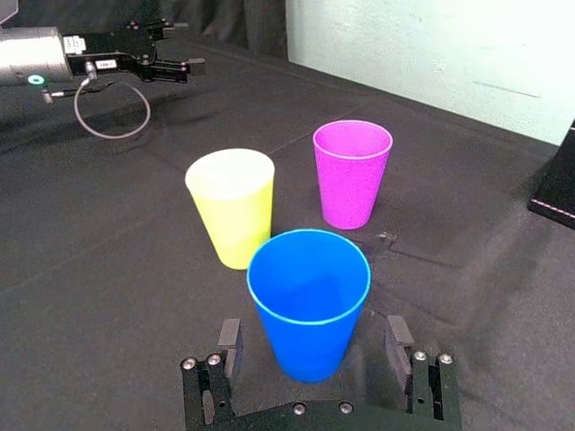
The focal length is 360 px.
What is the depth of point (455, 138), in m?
0.440
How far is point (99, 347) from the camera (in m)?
0.243
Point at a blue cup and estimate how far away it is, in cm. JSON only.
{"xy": [308, 300], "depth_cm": 23.7}
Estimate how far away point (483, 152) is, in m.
0.414
